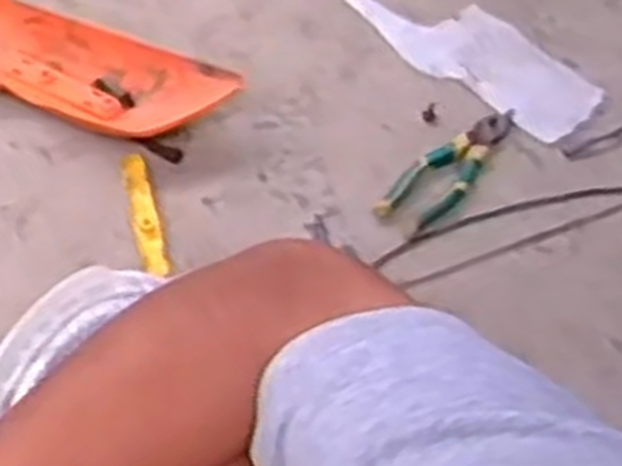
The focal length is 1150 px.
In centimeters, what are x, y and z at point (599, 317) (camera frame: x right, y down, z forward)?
(25.6, 7.4, 105.1)

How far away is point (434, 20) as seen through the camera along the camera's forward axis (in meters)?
1.33

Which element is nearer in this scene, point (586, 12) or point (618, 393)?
point (618, 393)

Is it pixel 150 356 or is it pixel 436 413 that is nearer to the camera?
pixel 436 413

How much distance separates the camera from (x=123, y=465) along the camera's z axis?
0.41m

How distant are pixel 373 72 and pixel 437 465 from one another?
3.017 feet

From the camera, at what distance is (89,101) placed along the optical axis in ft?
3.77

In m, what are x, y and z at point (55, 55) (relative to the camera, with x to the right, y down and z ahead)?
(-0.269, -0.187, 1.185)

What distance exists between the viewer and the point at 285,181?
113.2 cm

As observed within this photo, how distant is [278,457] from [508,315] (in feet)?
2.25

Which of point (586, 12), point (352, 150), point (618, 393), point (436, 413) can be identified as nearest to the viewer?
point (436, 413)

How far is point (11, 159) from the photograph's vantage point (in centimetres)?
111.7

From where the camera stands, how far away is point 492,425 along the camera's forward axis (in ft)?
1.16

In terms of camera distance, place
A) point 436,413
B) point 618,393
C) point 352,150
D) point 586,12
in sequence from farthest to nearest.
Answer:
point 586,12 > point 352,150 > point 618,393 > point 436,413

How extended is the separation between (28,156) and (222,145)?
194 millimetres

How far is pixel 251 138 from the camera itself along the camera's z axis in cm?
115.4

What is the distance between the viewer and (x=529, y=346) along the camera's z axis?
3.497 feet

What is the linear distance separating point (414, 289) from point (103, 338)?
65.7 cm

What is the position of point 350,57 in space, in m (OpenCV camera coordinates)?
(0.043, -0.191, 1.248)

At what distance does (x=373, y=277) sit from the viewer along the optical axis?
44.9 centimetres

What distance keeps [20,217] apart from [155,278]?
15.5 centimetres

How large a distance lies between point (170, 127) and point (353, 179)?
7.44 inches

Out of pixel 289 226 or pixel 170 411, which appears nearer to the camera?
pixel 170 411
